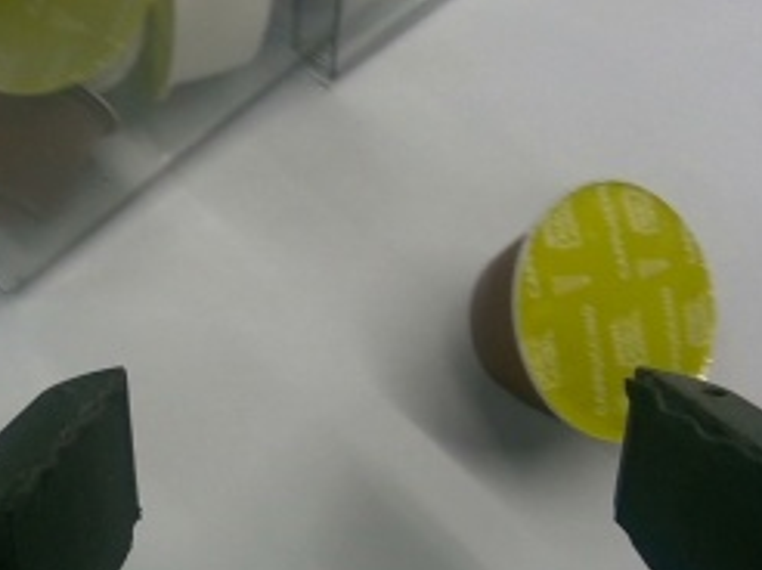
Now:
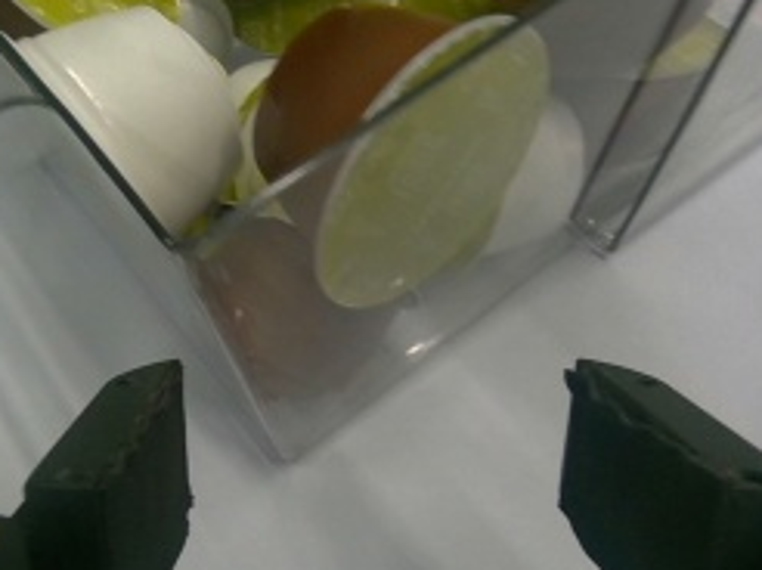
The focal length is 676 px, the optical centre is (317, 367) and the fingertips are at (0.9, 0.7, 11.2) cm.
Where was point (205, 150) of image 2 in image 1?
out of view
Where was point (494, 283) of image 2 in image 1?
[214, 108]
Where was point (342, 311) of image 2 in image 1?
out of view
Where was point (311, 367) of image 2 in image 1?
[10, 185]
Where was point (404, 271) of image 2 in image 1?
[55, 51]
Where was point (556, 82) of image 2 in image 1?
out of view
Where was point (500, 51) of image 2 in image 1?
out of view
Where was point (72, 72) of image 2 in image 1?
out of view
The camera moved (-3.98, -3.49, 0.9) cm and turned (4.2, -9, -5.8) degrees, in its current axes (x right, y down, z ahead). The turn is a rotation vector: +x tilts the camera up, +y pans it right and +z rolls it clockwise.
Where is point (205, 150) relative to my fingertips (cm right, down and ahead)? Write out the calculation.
In image 1: out of view, so can't triangulate
Depth ≈ 12.8 cm
Right of the camera = (x - centre x) * depth / focal length = (205 - 317) * 12.8 / 676 = -2.1 cm
Down from the camera = (y - centre y) * depth / focal length = (150 - 367) * 12.8 / 676 = -4.1 cm
From the fingertips = (right, down, depth) - fingertips = (-2.1, -4.1, 12.8) - (0.9, 0.7, 11.2) = (-3.0, -4.8, 1.6) cm
Would closing now pinch that exact spot? no
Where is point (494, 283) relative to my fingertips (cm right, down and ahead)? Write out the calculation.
In image 1: (214, 108)
Lens distortion: small
With the camera's turn undone = (214, 108) rotated by (-4.2, 9, 5.8) degrees = (345, 162)
Shift in x = 345 - 494 = -149 px
Pixels from centre = 345 - 317 = 28 px
Depth = (focal length * move right - pixels from centre * move ahead) / shift = (676 * (-3.98) - 28 * 0.9) / (-149) = (-2690.48 - 25.2) / (-149) = -2715.68 / (-149) = 18.2 cm
Right of the camera = (x - centre x) * depth / focal length = (494 - 317) * 18.2 / 676 = 4.8 cm
Down from the camera = (y - centre y) * depth / focal length = (283 - 367) * 18.2 / 676 = -2.3 cm
From the fingertips = (right, down, depth) - fingertips = (4.8, -2.3, 18.2) - (0.9, 0.7, 11.2) = (3.9, -3.0, 7.0) cm
Would closing now pinch that exact spot? no
